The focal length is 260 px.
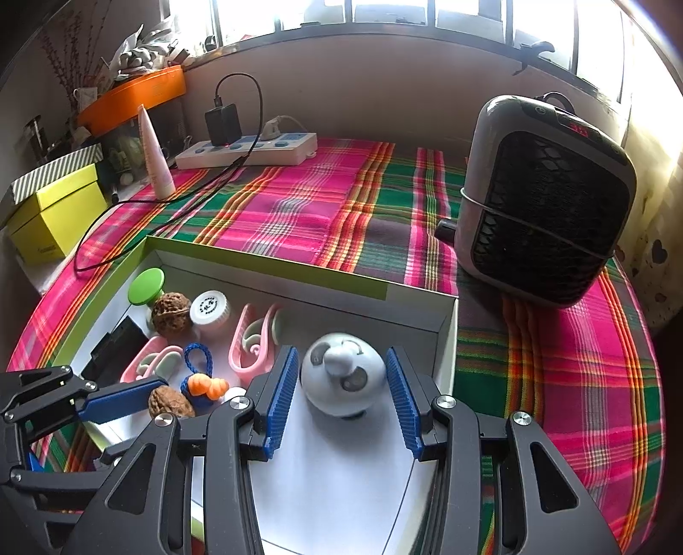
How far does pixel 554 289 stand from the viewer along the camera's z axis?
13.4cm

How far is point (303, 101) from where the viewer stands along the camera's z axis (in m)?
0.399

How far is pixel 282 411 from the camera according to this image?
84mm

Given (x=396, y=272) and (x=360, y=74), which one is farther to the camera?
(x=360, y=74)

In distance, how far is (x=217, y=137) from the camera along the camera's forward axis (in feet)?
1.122

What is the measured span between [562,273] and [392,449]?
148mm

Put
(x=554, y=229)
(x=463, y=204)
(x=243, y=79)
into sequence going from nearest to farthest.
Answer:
1. (x=554, y=229)
2. (x=463, y=204)
3. (x=243, y=79)

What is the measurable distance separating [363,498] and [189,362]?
0.399 ft

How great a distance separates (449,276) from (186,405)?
0.186m

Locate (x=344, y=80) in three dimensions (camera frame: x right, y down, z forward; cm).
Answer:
(0.8, -35.6, 35.4)

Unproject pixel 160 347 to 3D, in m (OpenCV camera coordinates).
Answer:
(-0.116, 0.040, 0.137)

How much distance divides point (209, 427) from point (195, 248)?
5.52 inches

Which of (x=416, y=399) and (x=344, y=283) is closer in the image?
(x=416, y=399)

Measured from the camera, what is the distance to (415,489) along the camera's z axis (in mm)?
89

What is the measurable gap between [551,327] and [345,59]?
18.74 inches

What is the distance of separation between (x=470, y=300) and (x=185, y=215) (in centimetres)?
30.3

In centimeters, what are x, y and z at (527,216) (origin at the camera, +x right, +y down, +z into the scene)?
(10.8, -4.0, 12.0)

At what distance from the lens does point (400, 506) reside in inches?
3.45

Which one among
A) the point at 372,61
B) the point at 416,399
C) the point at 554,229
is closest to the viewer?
the point at 416,399

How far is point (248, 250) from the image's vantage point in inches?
8.16

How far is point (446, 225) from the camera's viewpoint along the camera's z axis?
20.9cm

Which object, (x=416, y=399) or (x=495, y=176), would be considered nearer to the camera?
(x=416, y=399)

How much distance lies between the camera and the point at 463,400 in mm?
123
